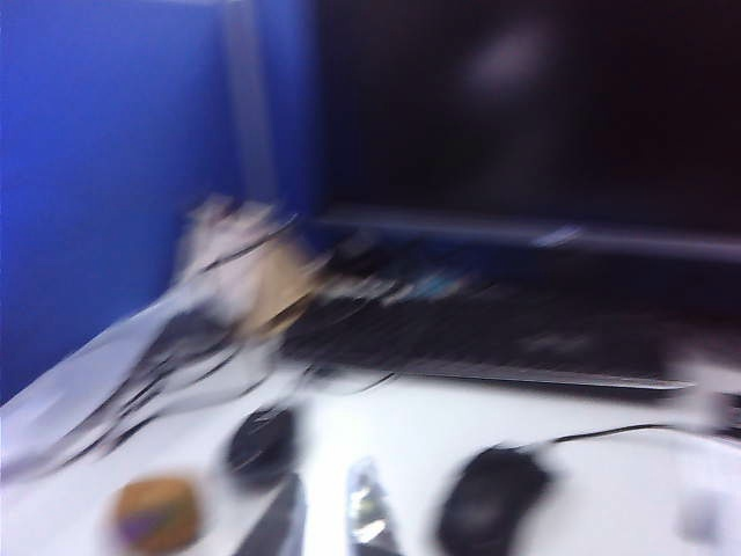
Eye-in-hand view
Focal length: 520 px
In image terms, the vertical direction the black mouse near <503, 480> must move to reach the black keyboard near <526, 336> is up.
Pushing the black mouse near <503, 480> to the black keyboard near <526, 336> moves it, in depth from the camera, farther
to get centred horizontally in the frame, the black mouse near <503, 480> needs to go left.
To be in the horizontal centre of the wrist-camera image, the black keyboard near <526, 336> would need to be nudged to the left.
